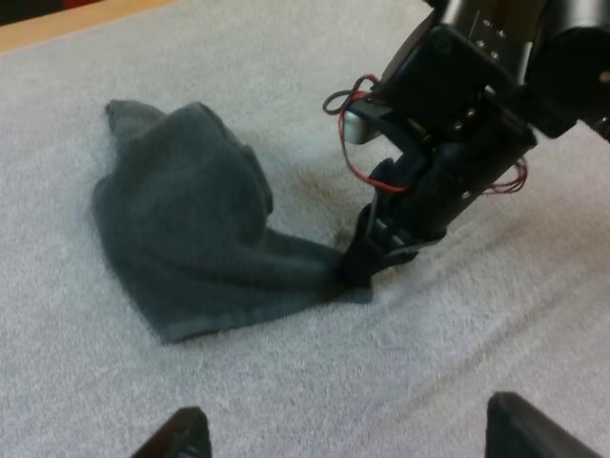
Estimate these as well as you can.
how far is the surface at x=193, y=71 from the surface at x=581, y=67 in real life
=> 36.7 cm
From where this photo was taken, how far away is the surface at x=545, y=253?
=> 50.1 cm
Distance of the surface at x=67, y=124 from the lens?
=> 48.6 cm
